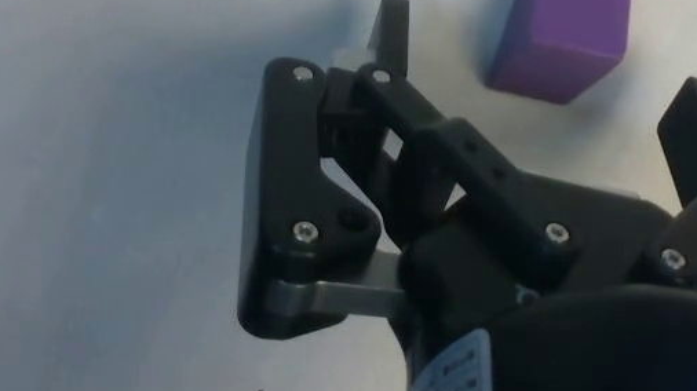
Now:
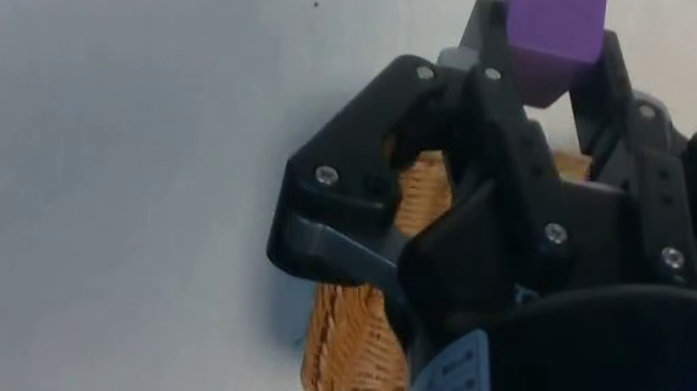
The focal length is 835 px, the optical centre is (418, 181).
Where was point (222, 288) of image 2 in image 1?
out of view
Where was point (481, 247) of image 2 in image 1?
moved
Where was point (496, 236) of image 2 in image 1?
moved
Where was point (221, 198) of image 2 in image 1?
out of view
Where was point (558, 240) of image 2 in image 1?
moved
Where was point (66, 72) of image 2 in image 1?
out of view
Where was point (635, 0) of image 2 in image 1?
hidden
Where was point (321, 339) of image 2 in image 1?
out of view
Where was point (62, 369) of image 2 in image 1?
out of view
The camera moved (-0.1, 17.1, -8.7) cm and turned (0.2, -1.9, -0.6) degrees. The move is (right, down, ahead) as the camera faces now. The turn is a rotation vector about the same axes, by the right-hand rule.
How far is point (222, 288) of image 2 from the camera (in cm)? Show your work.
In image 1: out of view, so can't triangulate
Depth ≈ 50.8 cm
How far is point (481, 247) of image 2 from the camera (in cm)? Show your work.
In image 1: it moved, so can't triangulate
Depth ≈ 14.4 cm
